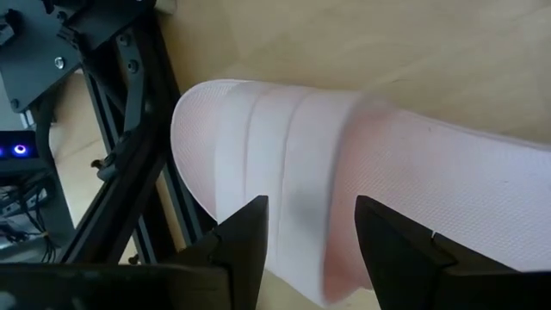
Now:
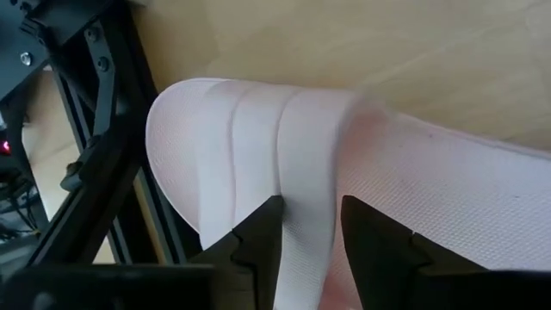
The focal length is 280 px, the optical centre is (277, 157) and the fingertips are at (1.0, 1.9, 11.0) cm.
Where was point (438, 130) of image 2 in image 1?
[438, 124]
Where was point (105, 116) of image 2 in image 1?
[135, 113]
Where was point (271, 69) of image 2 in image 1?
[287, 70]
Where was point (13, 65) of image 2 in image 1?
[46, 68]
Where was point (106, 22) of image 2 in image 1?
[136, 29]
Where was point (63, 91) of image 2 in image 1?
[92, 92]
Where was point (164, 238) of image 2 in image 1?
[185, 227]
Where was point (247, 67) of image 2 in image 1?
[265, 68]
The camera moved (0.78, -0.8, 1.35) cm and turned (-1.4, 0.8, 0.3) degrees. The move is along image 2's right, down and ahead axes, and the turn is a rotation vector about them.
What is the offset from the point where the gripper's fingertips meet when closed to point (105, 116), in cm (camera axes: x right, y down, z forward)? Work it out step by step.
Same point in image 1: (135, 113)
Lens distortion: small
With the camera's turn undone = (135, 113) rotated by (1.4, -0.8, -0.3) degrees = (129, 106)
Shift in x = 129 - 105 = 24 px
Pixels from centre = 129 - 277 = -148 px
Depth = (focal length · move right - pixels from centre · move ahead) / shift = (280 · 0.78 - (-148) · 1.35) / 24 = (218.4 - (-199.8)) / 24 = 418.2 / 24 = 17.4 cm
Right of the camera ≈ -10.9 cm
Down from the camera ≈ -2.6 cm
Offset = (right, down, depth) - fingertips = (-10.9, -2.6, 17.4) - (1.0, 1.9, 11.0) = (-11.9, -4.5, 6.4) cm
If I closed now, would that point be between the fingertips? no
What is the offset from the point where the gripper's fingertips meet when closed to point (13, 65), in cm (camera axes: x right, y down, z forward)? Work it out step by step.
Same point in image 1: (46, 68)
Lens distortion: small
With the camera's turn undone = (46, 68) rotated by (1.4, -0.8, -0.3) degrees = (37, 61)
Shift in x = 37 - 13 = 24 px
Pixels from centre = 37 - 277 = -240 px
Depth = (focal length · move right - pixels from centre · move ahead) / shift = (280 · 0.78 - (-240) · 1.35) / 24 = (218.4 - (-324)) / 24 = 542.4 / 24 = 22.6 cm
Right of the camera ≈ -21.7 cm
Down from the camera ≈ -7.6 cm
Offset = (right, down, depth) - fingertips = (-21.7, -7.6, 22.6) - (1.0, 1.9, 11.0) = (-22.7, -9.5, 11.6) cm
If I closed now, would that point be between the fingertips? no
